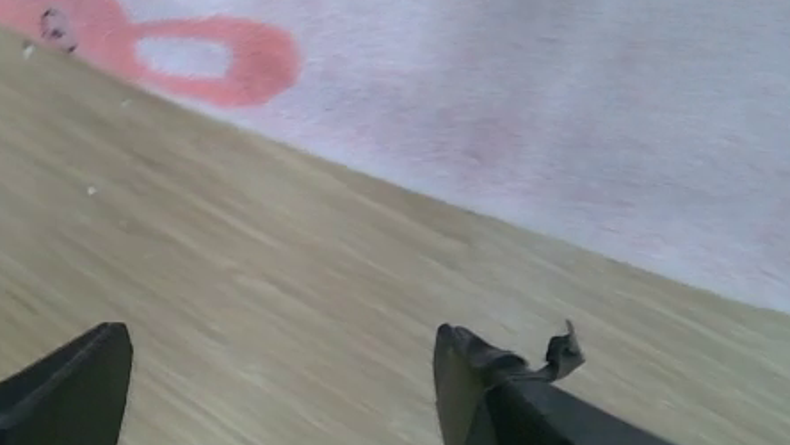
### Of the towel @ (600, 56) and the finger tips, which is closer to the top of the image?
The towel @ (600, 56).

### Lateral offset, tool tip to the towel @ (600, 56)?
Right 100 mm.

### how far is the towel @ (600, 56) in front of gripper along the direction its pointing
Approx. 108 mm.

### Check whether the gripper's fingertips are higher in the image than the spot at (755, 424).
Yes.

